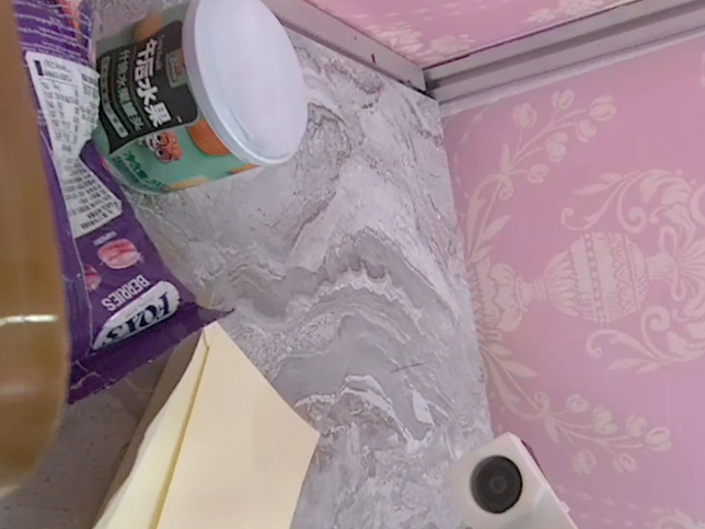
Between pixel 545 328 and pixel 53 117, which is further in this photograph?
pixel 545 328

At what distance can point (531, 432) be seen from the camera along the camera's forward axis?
717mm

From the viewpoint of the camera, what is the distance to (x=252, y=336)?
0.397 metres

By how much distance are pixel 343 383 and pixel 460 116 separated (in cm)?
37.2

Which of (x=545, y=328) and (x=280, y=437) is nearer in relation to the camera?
(x=280, y=437)

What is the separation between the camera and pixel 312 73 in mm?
502

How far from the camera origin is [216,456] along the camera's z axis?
1.152 feet

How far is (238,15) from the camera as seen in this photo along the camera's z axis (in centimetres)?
31.1

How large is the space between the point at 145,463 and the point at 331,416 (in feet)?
0.497

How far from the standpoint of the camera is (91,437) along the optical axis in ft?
0.982

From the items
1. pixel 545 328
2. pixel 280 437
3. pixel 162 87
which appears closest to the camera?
pixel 162 87

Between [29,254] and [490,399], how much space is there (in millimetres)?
690

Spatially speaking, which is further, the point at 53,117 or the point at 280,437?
the point at 280,437

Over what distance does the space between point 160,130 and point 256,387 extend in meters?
0.136

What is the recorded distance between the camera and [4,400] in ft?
0.261

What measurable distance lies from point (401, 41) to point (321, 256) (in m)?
0.263

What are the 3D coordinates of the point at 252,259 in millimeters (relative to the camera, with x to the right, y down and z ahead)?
(-51, -1, 410)

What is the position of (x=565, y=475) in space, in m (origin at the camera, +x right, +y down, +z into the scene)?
(0.214, 0.198, 0.699)

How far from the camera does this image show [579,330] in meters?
0.691

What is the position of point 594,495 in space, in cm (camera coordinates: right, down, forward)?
(23.9, 21.3, 68.3)

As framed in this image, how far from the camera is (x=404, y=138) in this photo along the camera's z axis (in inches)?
24.04

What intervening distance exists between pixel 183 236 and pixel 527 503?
198 mm

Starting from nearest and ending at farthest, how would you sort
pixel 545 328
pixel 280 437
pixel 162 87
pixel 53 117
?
pixel 53 117 < pixel 162 87 < pixel 280 437 < pixel 545 328
